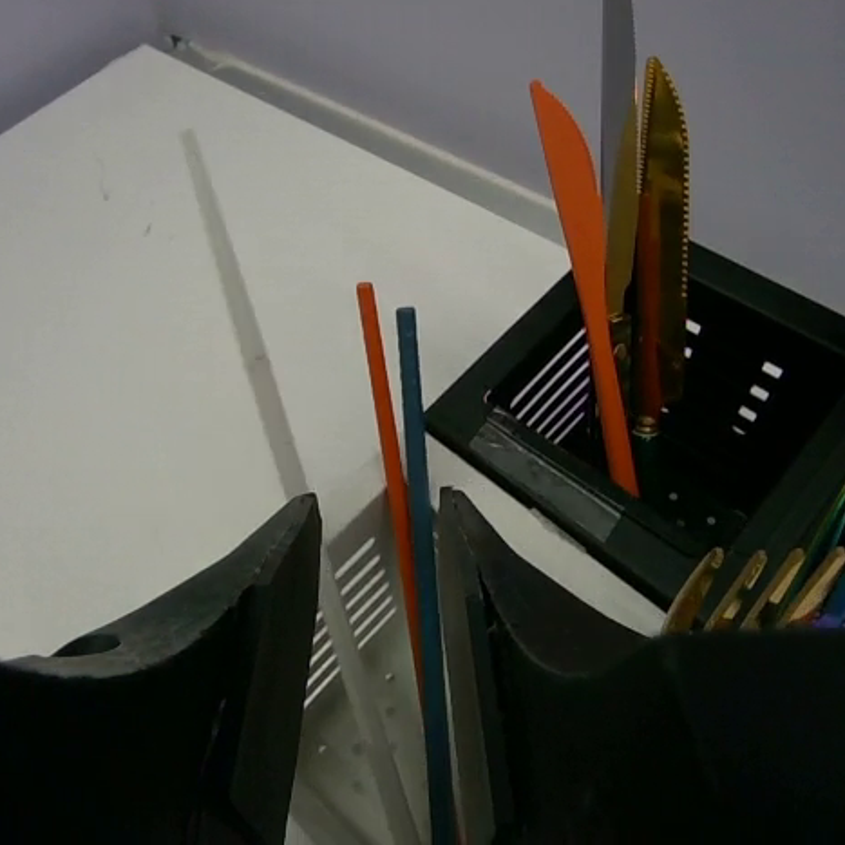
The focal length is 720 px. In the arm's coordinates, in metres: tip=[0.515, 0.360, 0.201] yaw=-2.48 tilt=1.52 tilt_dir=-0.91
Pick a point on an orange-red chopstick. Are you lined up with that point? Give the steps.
Orange-red chopstick: at (397, 529)
Where the gripper would land if it went straight down: (424, 703)
Gap right in the image ~ 0.000 m
Gap up in the image ~ 0.018 m
Image right, in the arm's axes = (cos(yaw), sin(yaw)) = (cos(-2.48), sin(-2.48)) = (-0.789, -0.614)
Image up, in the arm's axes = (-sin(yaw), cos(yaw)) = (0.614, -0.789)
Move = gap right * image right + gap up * image up = 0.000 * (-0.789, -0.614) + 0.018 * (0.614, -0.789) = (0.011, -0.014) m
New position = tip + move = (0.515, 0.360) + (0.011, -0.014) = (0.526, 0.346) m
Distance to move = sqrt(0.011**2 + (-0.014)**2) = 0.018 m
Lined up (within 0.02 m)? 0.018 < 0.02, so yes
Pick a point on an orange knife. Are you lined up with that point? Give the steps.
Orange knife: at (563, 140)
Where the gripper would land if it went straight down: (424, 703)
Gap right in the image ~ 0.052 m
Gap up in the image ~ 0.108 m
Image right, in the arm's axes = (cos(yaw), sin(yaw)) = (cos(-2.48), sin(-2.48)) = (-0.789, -0.614)
Image up, in the arm's axes = (-sin(yaw), cos(yaw)) = (0.614, -0.789)
Move = gap right * image right + gap up * image up = 0.052 * (-0.789, -0.614) + 0.108 * (0.614, -0.789) = (0.025, -0.117) m
New position = tip + move = (0.515, 0.360) + (0.025, -0.117) = (0.540, 0.243) m
Distance to move = sqrt(0.025**2 + (-0.117)**2) = 0.120 m
Lined up (within 0.02 m)? 0.120 >= 0.02, so no
